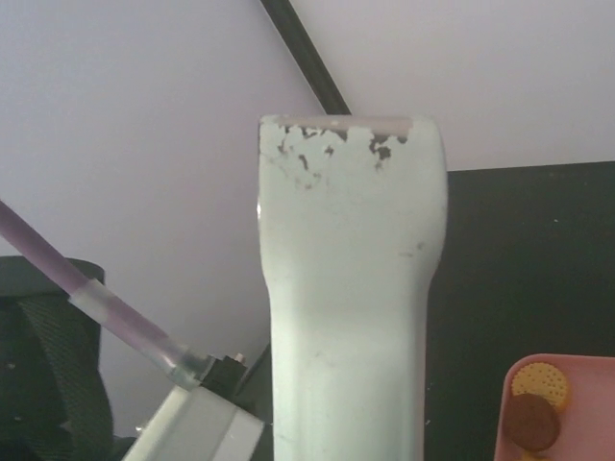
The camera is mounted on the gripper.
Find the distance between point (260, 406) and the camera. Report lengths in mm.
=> Around 542 mm
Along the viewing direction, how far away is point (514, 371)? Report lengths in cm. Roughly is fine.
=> Around 37 cm
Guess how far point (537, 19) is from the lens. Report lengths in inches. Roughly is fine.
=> Around 19 in
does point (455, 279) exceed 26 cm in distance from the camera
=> Yep
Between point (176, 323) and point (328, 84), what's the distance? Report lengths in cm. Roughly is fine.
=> Around 46 cm
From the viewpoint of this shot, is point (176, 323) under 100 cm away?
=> Yep
